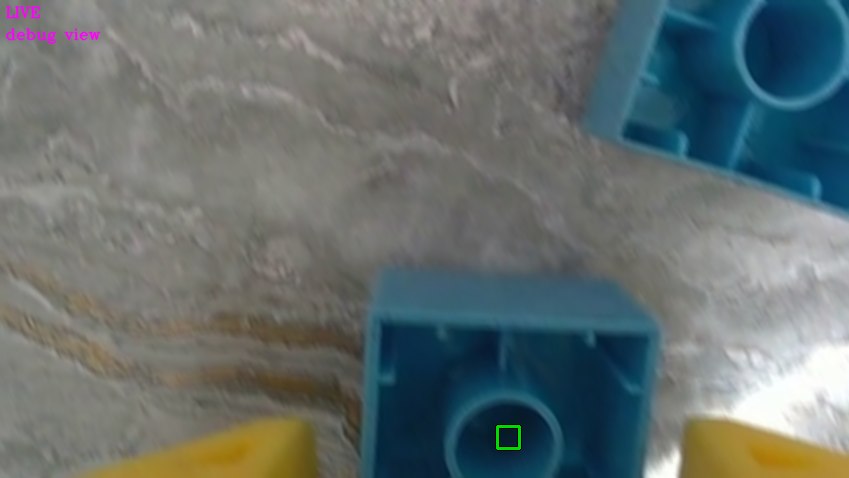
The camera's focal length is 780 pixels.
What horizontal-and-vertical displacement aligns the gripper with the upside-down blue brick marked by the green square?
Right: 0.001m / up: 0.002m
